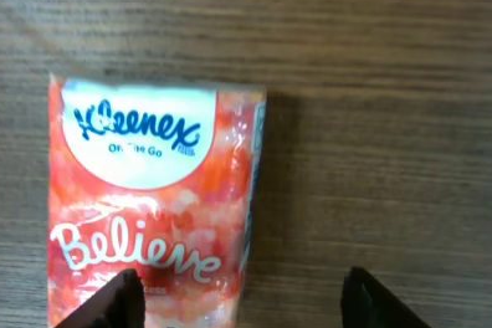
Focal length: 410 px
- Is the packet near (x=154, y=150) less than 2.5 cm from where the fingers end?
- No
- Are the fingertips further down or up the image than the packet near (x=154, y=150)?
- Down
